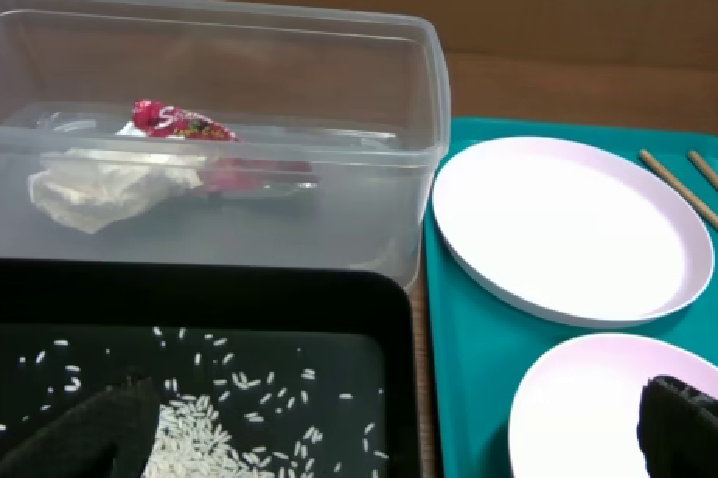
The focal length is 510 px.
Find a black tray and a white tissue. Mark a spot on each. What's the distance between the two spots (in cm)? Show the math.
Black tray: pixel (300, 318), depth ~ 26.9 cm
White tissue: pixel (97, 187), depth ~ 25.9 cm
Difference across the image ~ 12.5 cm
Depth difference = 26.9 - 25.9 = 1.0 cm
Distance = sqrt(difference across the image**2 + depth difference**2) = sqrt(12.5**2 + 1.0**2) = 12.5 cm
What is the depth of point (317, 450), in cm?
22.6
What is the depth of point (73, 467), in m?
0.072
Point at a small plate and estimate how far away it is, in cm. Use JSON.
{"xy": [574, 233], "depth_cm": 35.3}
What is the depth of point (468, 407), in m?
0.250
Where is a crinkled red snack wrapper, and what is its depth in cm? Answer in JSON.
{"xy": [162, 121], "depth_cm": 33.4}
